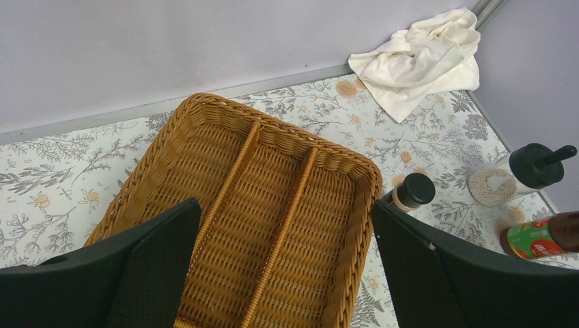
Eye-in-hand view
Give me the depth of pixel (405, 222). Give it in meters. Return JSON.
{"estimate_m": 0.109}
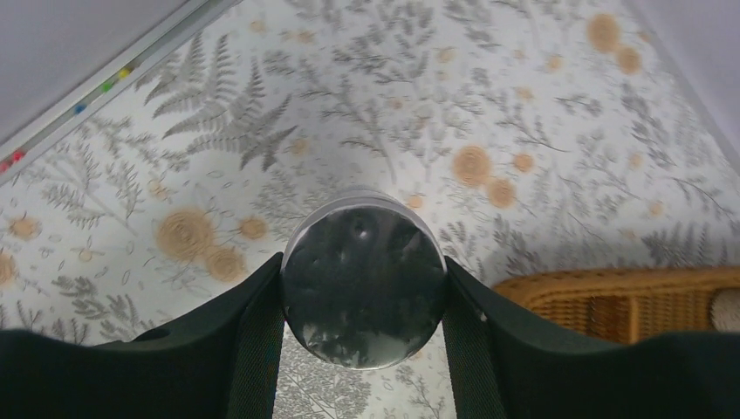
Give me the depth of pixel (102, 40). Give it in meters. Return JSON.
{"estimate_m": 0.312}
